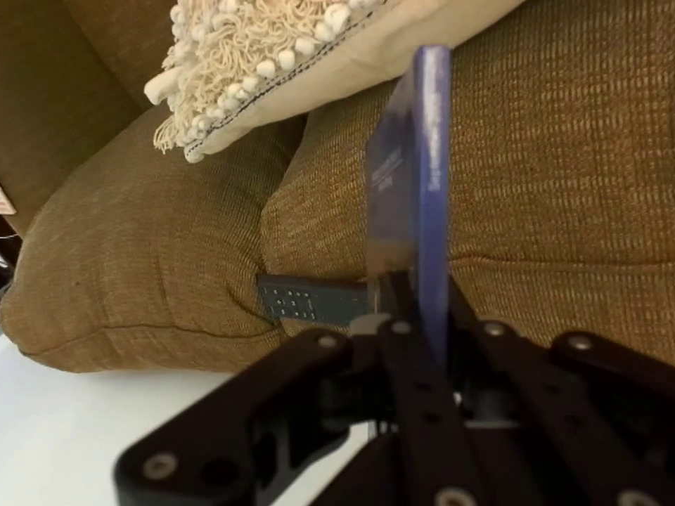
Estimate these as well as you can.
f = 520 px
depth at the spot at [537, 159]	0.346 m.
blue book pixel	[432, 140]
the spot at [181, 354] distance to camera	0.695 m.
